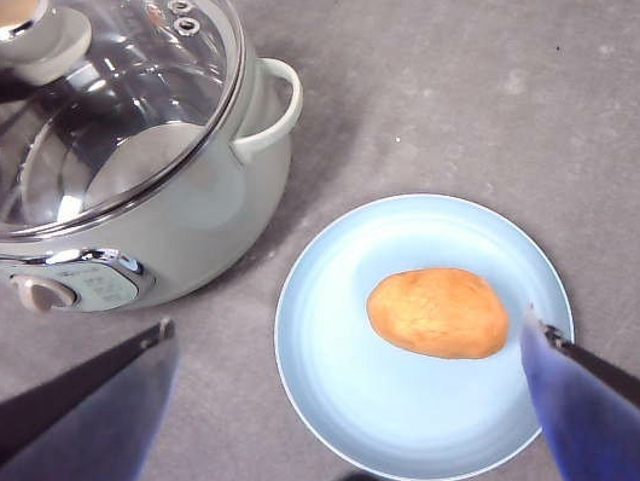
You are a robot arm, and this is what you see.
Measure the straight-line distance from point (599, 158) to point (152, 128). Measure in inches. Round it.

I'd say 15 in.

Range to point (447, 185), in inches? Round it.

Close to 17 in.

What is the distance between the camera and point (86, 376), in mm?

It's 83 mm away.

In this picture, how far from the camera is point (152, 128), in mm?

Approximately 492 mm.

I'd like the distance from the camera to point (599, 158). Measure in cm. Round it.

Its depth is about 42 cm.

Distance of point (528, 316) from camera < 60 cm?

Yes

